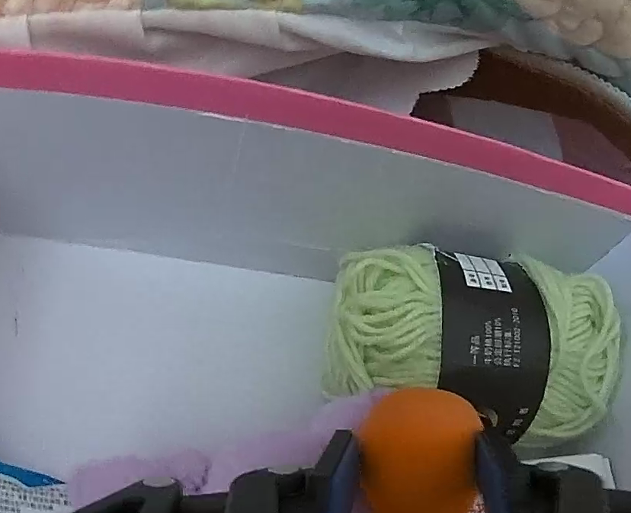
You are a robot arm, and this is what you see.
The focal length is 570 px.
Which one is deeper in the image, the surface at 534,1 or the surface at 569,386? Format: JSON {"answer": "surface at 569,386"}
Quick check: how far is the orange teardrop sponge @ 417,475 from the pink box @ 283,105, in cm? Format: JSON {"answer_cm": 11.5}
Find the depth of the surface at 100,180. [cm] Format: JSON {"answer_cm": 20.5}
